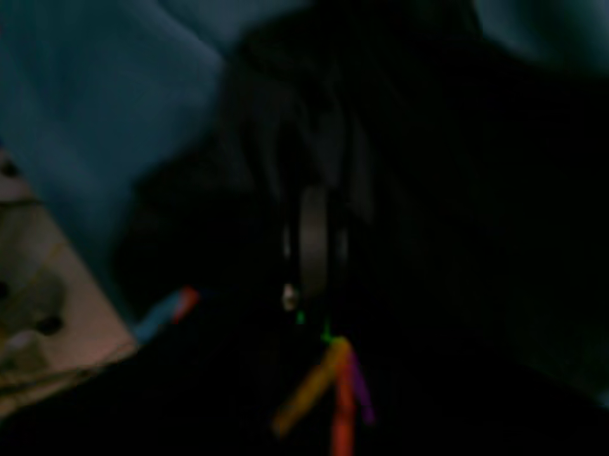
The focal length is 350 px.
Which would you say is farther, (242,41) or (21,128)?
(21,128)

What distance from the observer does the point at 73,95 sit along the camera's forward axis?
273mm

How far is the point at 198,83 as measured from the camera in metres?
0.23

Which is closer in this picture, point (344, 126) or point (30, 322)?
point (344, 126)

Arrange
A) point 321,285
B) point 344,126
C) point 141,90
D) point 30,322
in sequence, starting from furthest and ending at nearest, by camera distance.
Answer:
point 30,322
point 141,90
point 344,126
point 321,285

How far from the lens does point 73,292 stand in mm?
1202

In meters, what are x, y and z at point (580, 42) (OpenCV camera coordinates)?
(0.123, -0.083, 0.147)

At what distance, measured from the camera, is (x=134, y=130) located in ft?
0.81

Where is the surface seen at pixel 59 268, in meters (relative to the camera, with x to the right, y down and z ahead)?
(-0.839, 0.141, 1.229)

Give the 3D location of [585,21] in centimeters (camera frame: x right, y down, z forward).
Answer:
(12.5, -9.2, 14.7)

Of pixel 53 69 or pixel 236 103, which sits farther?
pixel 53 69

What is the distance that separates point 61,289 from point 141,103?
1.23 m

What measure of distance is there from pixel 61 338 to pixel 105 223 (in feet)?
3.91

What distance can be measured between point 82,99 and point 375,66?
0.729ft

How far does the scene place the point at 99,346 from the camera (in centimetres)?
114.4

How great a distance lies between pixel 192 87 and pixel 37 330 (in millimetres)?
1333

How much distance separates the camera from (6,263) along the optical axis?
1.29 meters

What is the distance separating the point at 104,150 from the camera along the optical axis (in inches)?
10.00

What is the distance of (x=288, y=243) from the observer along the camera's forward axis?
0.300ft

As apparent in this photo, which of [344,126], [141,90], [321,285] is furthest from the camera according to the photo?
[141,90]

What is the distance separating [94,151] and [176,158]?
0.246 ft

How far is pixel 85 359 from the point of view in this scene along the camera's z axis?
3.731 feet

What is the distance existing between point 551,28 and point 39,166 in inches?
13.45
